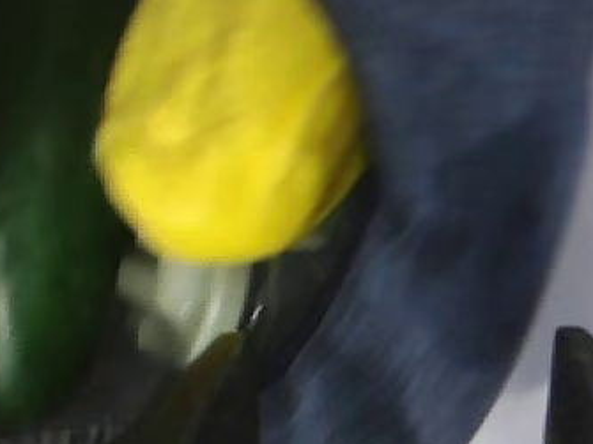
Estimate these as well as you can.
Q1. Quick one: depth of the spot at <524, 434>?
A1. 0.214 m

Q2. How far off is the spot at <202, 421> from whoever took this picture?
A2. 0.093 m

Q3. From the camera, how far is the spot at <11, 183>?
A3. 0.203 m

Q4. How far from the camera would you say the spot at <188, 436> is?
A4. 0.091 m

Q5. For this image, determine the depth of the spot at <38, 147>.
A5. 0.202 m

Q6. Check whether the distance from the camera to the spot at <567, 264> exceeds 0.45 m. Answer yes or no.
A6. no

